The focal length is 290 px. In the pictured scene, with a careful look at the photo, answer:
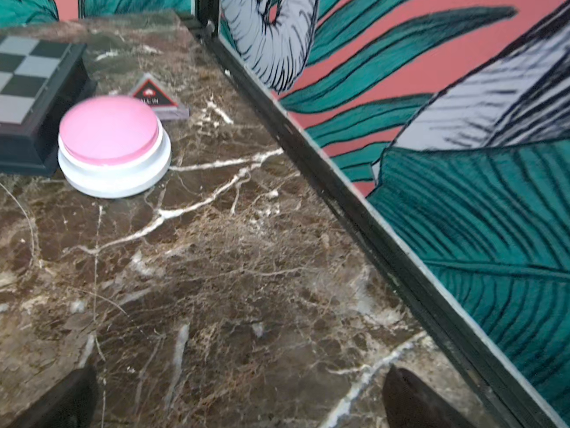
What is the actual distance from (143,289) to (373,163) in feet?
0.80

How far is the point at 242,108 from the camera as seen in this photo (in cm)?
30.9

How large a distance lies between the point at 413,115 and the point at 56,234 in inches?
11.51

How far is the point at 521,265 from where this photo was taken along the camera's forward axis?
24.1 cm

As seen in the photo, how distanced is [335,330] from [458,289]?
0.15 meters

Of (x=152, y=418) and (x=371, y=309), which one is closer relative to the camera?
(x=152, y=418)

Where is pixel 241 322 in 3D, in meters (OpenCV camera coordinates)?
(-0.029, 0.064, 0.185)

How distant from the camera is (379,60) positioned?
0.905 feet

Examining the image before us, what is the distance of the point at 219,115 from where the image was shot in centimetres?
29.4

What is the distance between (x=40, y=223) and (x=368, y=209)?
29.9cm

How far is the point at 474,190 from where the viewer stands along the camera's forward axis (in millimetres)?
250

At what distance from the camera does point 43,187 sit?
0.653 feet

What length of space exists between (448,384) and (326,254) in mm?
102

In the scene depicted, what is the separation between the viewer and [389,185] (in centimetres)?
30.8

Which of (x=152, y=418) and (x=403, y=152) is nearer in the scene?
(x=152, y=418)

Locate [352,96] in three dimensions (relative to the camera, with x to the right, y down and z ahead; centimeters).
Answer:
(6.5, -11.0, 31.2)

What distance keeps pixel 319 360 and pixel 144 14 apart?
0.45m

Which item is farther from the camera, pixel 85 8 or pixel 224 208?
pixel 85 8

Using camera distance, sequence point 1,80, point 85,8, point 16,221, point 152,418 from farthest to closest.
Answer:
point 85,8 > point 1,80 > point 16,221 > point 152,418

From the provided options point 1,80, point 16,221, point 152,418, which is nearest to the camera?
point 152,418

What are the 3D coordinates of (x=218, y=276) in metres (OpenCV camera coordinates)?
(-0.047, 0.041, 0.198)

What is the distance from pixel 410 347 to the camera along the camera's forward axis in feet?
0.68

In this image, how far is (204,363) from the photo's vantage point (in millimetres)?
167
